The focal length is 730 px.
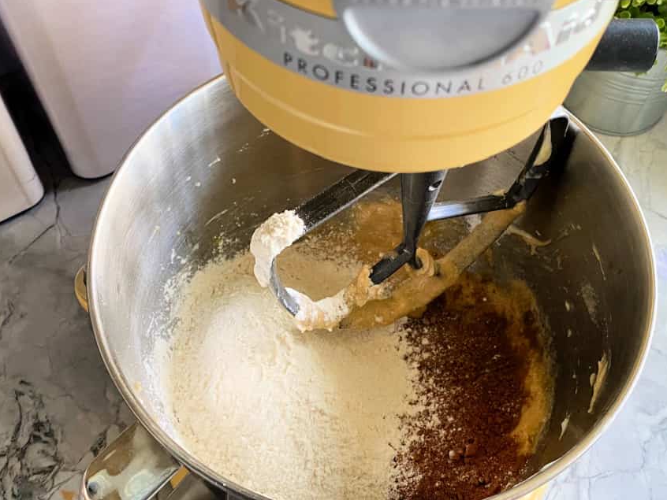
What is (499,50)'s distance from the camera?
9.2 inches

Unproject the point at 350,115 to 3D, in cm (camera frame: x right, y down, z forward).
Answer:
(1, -5, 26)

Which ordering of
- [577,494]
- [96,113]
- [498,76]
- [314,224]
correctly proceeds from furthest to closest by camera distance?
[96,113]
[577,494]
[314,224]
[498,76]

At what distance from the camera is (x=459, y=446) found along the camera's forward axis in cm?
55

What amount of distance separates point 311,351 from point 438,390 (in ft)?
0.35

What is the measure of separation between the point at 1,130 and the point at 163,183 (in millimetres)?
230

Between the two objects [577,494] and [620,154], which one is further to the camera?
[620,154]

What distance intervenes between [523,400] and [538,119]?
33 centimetres

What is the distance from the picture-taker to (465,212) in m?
0.53

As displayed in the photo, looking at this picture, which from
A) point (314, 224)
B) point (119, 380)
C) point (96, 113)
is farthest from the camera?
point (96, 113)

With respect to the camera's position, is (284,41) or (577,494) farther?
(577,494)

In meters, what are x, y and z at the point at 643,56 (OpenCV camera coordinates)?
(0.14, -0.09, 0.34)

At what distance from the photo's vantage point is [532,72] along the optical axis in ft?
0.83

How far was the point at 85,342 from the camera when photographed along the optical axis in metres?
0.68

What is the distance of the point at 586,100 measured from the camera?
2.60 ft

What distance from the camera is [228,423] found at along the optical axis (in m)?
0.55

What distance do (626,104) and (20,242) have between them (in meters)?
0.64

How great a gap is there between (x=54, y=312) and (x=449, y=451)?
0.39 m

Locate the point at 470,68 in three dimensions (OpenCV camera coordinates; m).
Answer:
(0.04, -0.06, 0.24)

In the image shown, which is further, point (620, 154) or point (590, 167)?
point (620, 154)

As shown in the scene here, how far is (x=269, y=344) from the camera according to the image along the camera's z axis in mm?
598

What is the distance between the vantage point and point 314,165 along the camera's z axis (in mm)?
639

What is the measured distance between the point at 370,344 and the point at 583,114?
1.28ft
